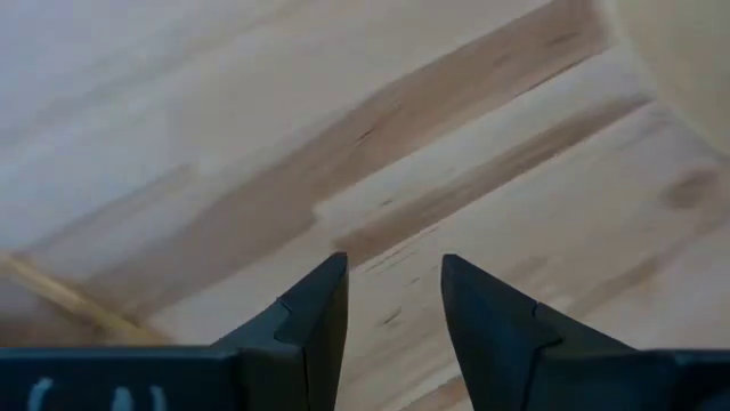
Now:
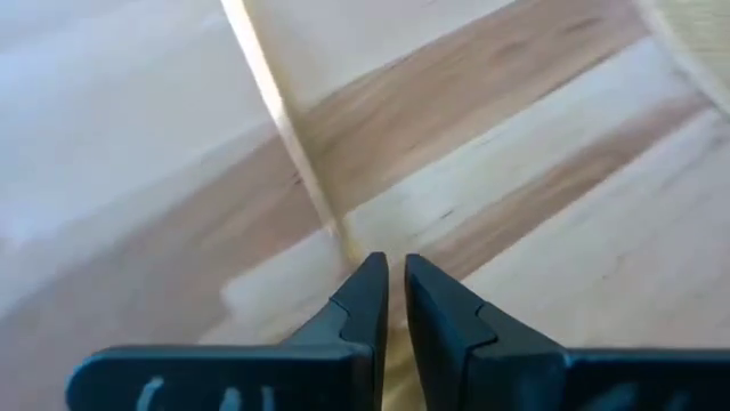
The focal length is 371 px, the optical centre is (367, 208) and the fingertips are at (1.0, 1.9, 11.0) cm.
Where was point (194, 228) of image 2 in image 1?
[298, 171]
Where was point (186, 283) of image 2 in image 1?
[292, 202]
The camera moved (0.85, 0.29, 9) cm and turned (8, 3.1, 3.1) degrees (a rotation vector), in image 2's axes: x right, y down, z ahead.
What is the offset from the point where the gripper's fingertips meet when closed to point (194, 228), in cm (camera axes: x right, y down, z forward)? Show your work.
Same point in image 1: (298, 171)
Lens distortion: small
With the camera's turn undone = (298, 171) rotated by (-8, -3.1, -3.1) degrees = (277, 227)
Parallax in x = 277 - 194 = 83 px
Pixels from centre = 277 - 367 = -90 px
Depth = (focal length * move right - pixels from centre * move ahead) / parallax = (371 * 0.85 - (-90) * 9) / 83 = (315.35 - (-810)) / 83 = 1125.35 / 83 = 13.6 cm
Right of the camera = (x - centre x) * depth / focal length = (194 - 367) * 13.6 / 371 = -6.3 cm
Down from the camera = (y - centre y) * depth / focal length = (228 - 208) * 13.6 / 371 = 0.7 cm
From the fingertips = (right, down, depth) - fingertips = (-6.3, 0.7, 13.6) - (1.0, 1.9, 11.0) = (-7.3, -1.2, 2.6) cm
Between the fingers? no
